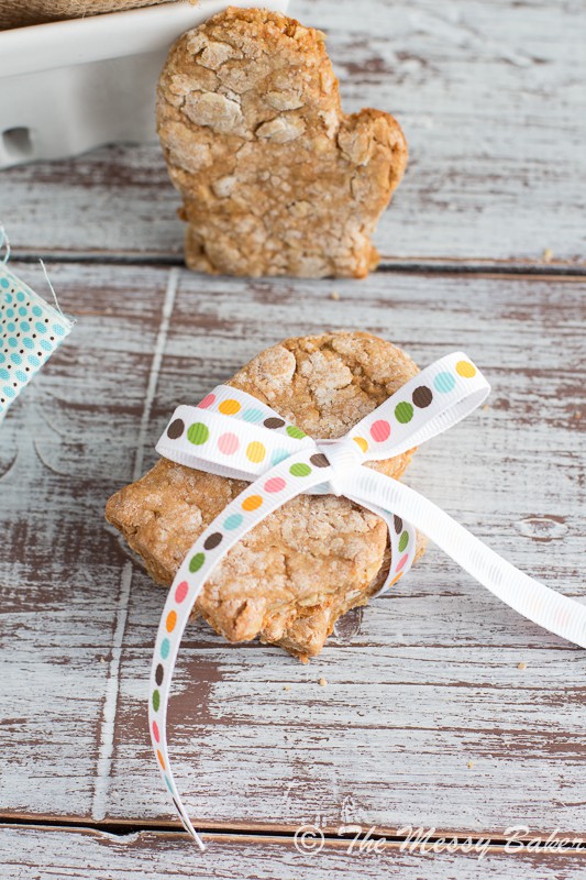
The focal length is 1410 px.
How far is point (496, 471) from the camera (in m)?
0.335
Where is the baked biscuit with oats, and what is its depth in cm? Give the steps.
Location: (301, 530)
Edge pixels: (218, 631), (363, 334)
Apparent size = sqrt((363 - 218)^2 + (631 - 334)^2) = 331 px
Real size: about 7.0 cm
Distance = focal length * real size / apparent size = 1410 * 7.0 / 331 = 29.8 cm
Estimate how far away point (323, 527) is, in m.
0.297
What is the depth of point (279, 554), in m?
0.295
